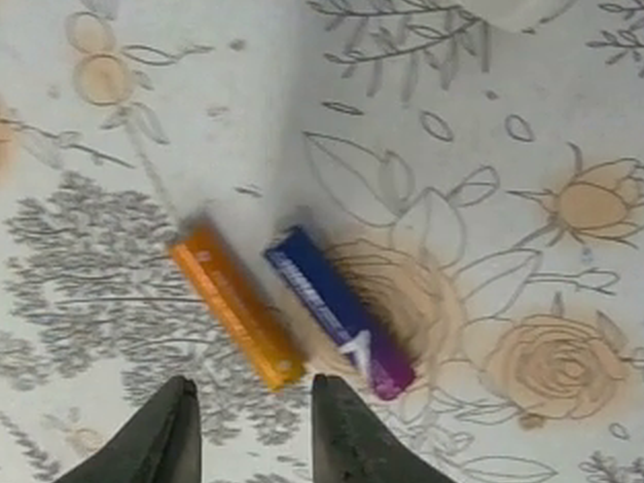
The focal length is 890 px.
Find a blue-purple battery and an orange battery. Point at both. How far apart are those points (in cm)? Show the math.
Blue-purple battery: at (356, 333), depth: about 19.2 cm
Orange battery: at (198, 251), depth: about 19.6 cm
Difference in the image plane: about 3.9 cm
Depth difference = 19.6 - 19.2 = 0.4 cm
Straight-line distance = sqrt(difference in the image plane^2 + depth difference^2) = sqrt(3.9^2 + 0.4^2) = 3.9 cm
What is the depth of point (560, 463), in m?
0.201
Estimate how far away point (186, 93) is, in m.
0.186
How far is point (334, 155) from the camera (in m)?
0.183
